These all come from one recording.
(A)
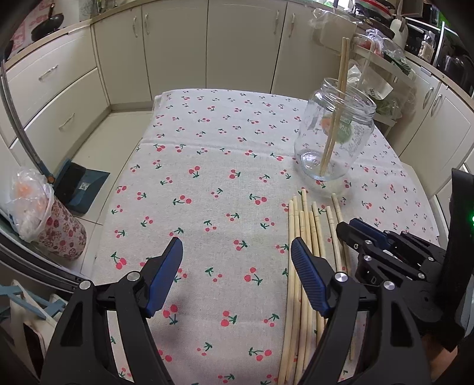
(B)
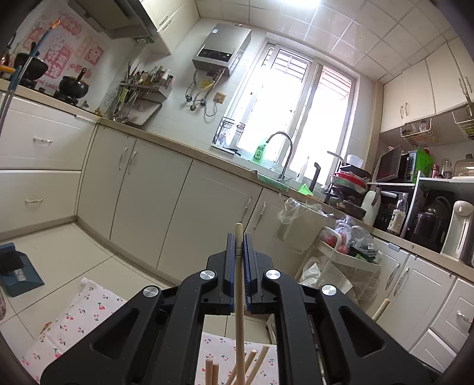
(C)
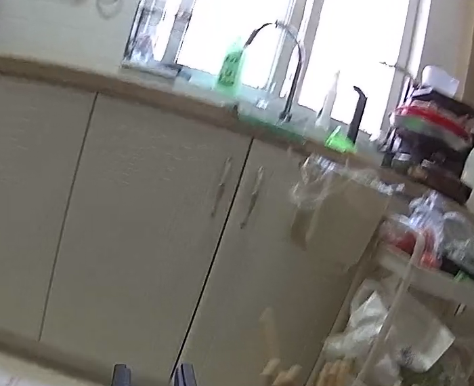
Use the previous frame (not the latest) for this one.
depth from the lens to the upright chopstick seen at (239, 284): 0.11 m
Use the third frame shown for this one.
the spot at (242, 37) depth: 1.49 m
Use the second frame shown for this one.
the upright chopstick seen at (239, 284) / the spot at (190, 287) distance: 0.05 m
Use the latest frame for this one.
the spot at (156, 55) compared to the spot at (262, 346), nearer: the spot at (262, 346)
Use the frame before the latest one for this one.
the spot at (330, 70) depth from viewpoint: 1.46 m
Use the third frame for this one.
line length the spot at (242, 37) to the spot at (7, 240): 1.07 m
